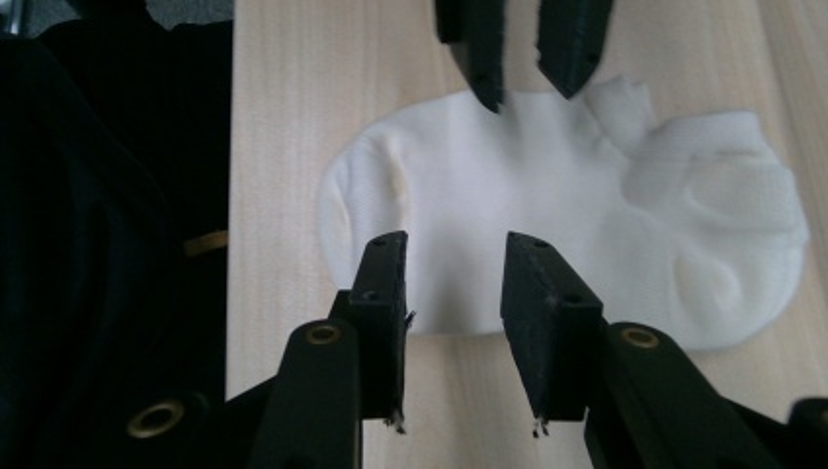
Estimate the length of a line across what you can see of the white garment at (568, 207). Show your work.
Real size ≈ 17.1 cm
Endpoints: (319, 195), (804, 220)
Apparent size = √((804 - 319)² + (220 - 195)²) = 486 px
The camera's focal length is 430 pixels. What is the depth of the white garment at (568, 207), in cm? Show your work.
Distance from the camera = focal length · real size / apparent size = 430 · 17.1 / 486 = 15.1 cm
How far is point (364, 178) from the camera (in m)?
0.16
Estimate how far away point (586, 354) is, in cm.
7.0
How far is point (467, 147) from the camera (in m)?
0.15
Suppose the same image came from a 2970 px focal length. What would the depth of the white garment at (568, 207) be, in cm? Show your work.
Distance from the camera = focal length · real size / apparent size = 2970 · 17.1 / 486 = 104.5 cm
